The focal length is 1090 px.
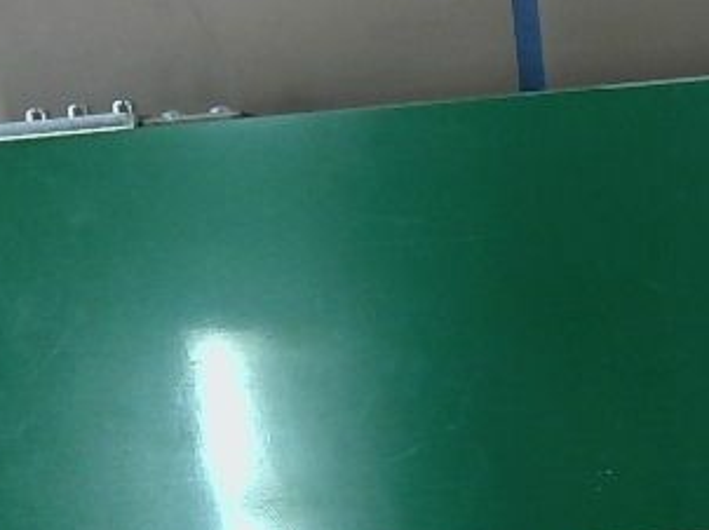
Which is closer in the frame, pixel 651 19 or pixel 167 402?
pixel 167 402

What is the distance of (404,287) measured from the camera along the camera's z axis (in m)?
0.361

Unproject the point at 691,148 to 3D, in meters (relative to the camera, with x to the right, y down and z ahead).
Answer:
(0.109, -0.038, 0.349)

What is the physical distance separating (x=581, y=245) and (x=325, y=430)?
10.5cm

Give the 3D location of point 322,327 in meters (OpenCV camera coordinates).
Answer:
(-0.010, 0.021, 0.364)

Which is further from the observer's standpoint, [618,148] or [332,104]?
[332,104]

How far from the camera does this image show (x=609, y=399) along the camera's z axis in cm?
35.4

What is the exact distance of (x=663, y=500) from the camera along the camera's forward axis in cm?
35.1

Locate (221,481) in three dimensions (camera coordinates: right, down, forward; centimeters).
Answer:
(-4.5, 7.4, 36.8)

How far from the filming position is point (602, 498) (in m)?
0.353

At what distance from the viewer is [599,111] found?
1.155 ft

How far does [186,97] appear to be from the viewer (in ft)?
1.425

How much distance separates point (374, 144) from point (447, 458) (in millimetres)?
107

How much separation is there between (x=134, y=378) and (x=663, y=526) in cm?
18.4

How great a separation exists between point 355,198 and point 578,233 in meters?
0.074

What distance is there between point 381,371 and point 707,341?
10.9cm

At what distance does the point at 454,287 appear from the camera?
0.359 metres

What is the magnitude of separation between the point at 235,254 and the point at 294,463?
0.238ft

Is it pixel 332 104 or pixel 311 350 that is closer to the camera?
pixel 311 350

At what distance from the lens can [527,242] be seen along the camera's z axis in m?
0.356

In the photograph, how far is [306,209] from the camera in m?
0.363
